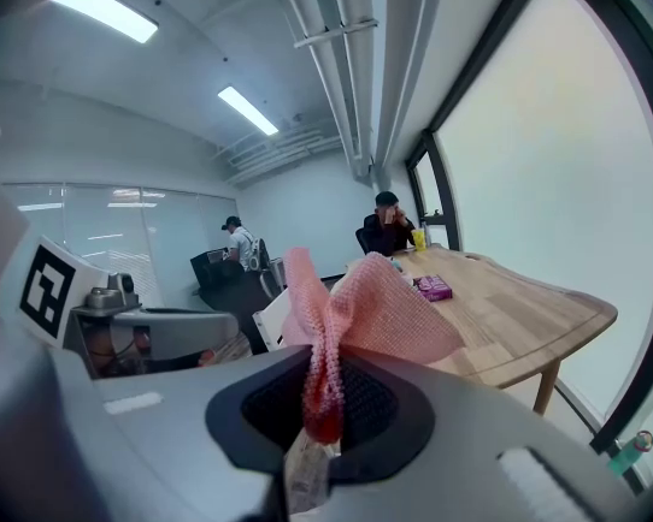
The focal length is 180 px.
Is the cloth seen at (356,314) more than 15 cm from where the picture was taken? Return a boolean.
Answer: False
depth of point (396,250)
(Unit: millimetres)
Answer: 1479 mm
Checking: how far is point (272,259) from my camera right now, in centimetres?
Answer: 406.2 cm
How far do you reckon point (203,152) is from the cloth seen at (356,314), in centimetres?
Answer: 430.0 cm
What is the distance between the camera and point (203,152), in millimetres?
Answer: 2846 mm
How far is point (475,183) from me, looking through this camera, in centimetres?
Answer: 101.8 cm
